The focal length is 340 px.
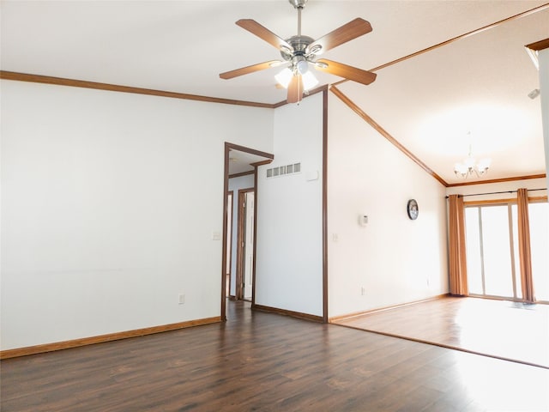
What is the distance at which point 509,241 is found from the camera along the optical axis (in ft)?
24.1

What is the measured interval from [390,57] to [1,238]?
15.0ft

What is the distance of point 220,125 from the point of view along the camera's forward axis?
16.4ft

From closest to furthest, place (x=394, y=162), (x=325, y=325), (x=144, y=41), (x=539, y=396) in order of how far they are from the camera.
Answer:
(x=539, y=396) < (x=144, y=41) < (x=325, y=325) < (x=394, y=162)

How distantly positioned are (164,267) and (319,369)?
2.30 meters

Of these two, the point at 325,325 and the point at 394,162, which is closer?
the point at 325,325

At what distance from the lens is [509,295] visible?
717 centimetres

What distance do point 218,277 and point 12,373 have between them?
2414 millimetres

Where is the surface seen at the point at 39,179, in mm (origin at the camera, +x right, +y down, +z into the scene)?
(-2387, -266, 3496)

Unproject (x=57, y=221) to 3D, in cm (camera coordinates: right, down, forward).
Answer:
(-225, 16, 356)

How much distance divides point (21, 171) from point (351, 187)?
4171mm

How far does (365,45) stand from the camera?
376 centimetres

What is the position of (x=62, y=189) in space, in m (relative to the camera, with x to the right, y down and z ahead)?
(-2.24, -0.18, 3.62)

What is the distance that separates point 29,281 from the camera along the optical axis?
3.37 metres

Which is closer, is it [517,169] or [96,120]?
[96,120]

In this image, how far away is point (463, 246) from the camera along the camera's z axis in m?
7.81

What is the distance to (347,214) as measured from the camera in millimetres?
5207

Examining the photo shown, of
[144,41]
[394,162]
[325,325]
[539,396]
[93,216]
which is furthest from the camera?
[394,162]

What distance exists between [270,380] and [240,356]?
0.63 metres

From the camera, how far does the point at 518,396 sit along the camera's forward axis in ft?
8.14

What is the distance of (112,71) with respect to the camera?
3.66 metres

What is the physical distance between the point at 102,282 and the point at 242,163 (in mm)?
3134

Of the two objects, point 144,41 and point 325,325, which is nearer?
point 144,41
